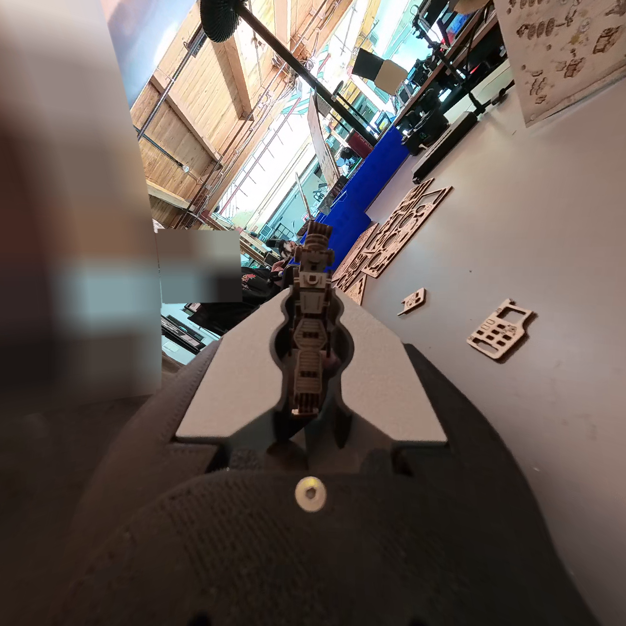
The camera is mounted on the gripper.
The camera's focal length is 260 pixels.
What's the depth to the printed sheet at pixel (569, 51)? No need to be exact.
0.23 m
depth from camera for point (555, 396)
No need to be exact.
0.12 m
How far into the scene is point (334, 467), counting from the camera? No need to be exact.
0.21 m
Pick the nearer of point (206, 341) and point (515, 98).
Point (515, 98)
